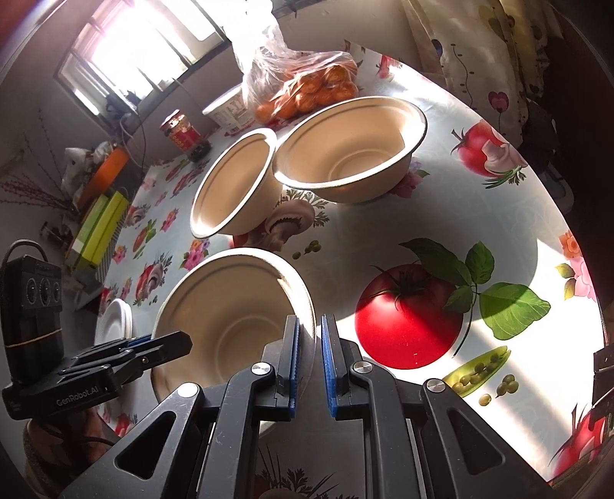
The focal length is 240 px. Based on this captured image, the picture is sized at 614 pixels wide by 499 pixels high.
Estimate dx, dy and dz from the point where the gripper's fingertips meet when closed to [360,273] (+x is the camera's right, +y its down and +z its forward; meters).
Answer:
(0.036, -0.028, 0.033)

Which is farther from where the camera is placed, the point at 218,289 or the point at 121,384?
the point at 218,289

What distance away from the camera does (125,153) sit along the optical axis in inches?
24.88

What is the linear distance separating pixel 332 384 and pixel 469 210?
15.2cm

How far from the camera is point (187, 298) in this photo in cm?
17.2

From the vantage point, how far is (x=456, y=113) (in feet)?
0.569

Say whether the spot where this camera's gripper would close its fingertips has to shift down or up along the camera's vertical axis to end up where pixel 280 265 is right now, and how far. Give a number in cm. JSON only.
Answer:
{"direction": "up", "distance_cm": 3.4}

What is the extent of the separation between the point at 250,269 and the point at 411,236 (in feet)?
0.385

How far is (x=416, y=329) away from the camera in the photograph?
126 millimetres

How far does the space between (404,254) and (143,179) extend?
3.298 ft

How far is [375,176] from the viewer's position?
0.135 m

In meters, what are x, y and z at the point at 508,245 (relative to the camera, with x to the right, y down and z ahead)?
(0.135, -0.010, 0.115)

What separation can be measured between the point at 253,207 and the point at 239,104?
0.363 meters

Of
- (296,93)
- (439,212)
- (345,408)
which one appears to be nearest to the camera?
(345,408)

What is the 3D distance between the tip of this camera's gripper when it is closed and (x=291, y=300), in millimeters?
17

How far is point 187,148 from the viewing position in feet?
1.502

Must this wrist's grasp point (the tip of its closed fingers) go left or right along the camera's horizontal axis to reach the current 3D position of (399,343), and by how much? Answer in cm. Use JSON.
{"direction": "right", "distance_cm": 5.4}

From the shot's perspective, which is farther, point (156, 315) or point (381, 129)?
point (156, 315)

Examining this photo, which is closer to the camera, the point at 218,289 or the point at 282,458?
the point at 282,458

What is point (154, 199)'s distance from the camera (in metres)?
0.552

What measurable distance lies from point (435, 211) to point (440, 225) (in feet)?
0.045

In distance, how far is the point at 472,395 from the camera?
0.295 feet

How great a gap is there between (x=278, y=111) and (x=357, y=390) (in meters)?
0.411

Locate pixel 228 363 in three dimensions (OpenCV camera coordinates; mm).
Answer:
(-64, 83, 171)

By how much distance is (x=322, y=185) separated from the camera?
143 mm

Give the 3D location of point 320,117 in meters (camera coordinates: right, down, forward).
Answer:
(0.013, -0.144, 0.205)

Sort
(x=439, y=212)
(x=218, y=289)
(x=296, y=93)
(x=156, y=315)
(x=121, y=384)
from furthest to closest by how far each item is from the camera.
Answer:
(x=296, y=93) → (x=156, y=315) → (x=218, y=289) → (x=439, y=212) → (x=121, y=384)
